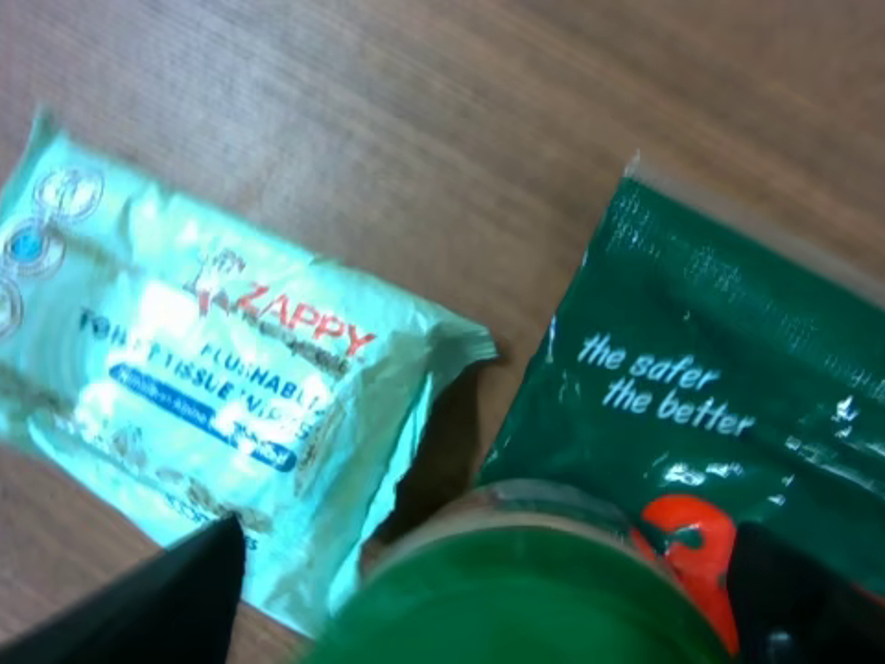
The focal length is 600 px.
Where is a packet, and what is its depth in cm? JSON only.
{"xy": [163, 349], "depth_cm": 13.4}
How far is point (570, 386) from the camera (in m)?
0.150
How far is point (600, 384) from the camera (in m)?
0.150
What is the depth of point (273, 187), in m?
0.161
